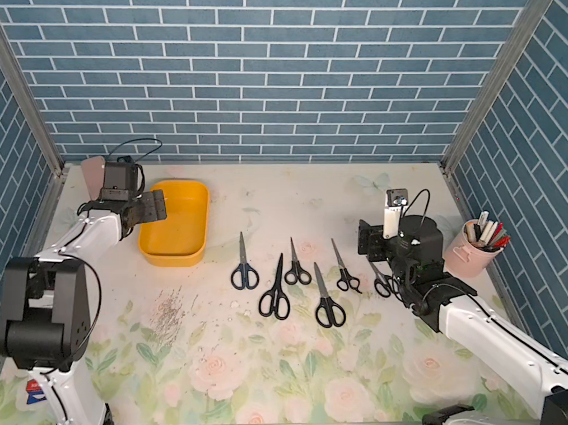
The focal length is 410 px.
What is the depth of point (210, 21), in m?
0.933
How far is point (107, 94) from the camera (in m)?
1.089
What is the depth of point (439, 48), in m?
0.987
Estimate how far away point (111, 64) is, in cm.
102.3
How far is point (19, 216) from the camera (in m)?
1.065
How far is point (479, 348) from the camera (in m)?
0.544
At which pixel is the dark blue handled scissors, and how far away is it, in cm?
(244, 276), 99.1 cm
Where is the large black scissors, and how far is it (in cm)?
(275, 301), 94.8 cm
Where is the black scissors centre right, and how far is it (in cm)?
(329, 313), 93.0 cm
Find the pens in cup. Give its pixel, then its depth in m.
(490, 234), 0.955 m
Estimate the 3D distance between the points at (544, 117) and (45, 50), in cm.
114.0
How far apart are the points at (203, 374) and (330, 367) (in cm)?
26.7
